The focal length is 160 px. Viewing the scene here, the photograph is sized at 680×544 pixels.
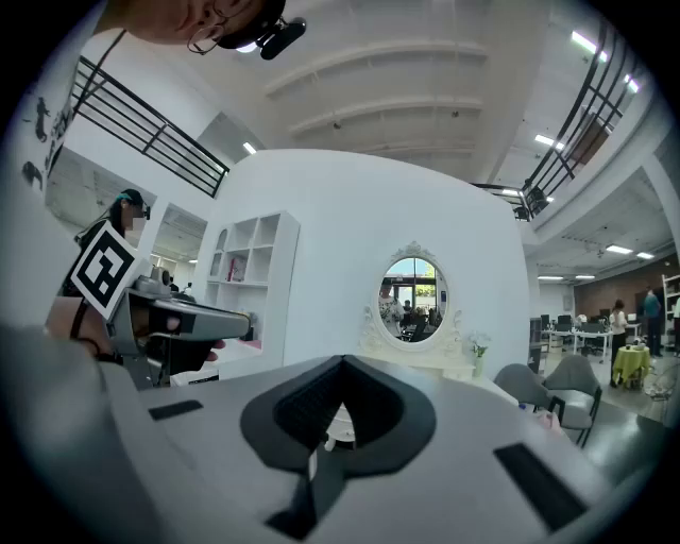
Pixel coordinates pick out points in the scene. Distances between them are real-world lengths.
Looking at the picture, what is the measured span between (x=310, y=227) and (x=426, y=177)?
3.669 feet

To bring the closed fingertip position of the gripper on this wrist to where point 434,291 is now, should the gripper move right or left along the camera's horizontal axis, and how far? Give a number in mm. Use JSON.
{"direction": "right", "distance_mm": 609}

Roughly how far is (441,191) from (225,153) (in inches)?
162.96

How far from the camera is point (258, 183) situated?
1.927m

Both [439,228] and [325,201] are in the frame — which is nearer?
[439,228]

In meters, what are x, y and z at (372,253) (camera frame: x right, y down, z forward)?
(0.218, -0.159, 1.175)

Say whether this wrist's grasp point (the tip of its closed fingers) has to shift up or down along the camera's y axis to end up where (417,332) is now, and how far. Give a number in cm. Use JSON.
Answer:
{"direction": "down", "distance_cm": 31.8}

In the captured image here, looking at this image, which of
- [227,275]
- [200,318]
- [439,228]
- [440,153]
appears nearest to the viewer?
[200,318]

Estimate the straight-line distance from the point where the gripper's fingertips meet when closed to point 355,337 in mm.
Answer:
1078

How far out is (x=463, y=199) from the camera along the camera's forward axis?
1.029 meters

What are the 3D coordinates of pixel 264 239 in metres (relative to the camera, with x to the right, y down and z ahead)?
(-0.729, -0.326, 1.380)

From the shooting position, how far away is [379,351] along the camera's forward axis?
3.232 feet

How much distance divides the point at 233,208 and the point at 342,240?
189.8 cm

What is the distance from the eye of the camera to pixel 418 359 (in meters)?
0.894

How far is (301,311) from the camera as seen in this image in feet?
4.236

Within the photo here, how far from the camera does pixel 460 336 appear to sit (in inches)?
32.97

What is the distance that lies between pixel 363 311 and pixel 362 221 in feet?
2.326

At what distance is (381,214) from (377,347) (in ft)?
3.268

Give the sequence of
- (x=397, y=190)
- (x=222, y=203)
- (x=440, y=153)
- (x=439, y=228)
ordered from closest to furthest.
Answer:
(x=439, y=228) < (x=397, y=190) < (x=222, y=203) < (x=440, y=153)

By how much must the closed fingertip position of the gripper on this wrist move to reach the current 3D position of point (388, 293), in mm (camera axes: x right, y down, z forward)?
(317, 76, 966)

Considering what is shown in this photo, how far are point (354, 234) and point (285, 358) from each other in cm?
119.7

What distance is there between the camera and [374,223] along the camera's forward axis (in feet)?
3.998

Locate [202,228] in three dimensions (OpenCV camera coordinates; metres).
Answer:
(-2.675, -0.876, 2.428)

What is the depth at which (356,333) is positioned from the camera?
110.9 cm

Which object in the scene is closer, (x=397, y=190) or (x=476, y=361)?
(x=476, y=361)

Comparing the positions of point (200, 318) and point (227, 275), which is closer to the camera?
point (200, 318)

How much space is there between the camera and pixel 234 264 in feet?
4.739
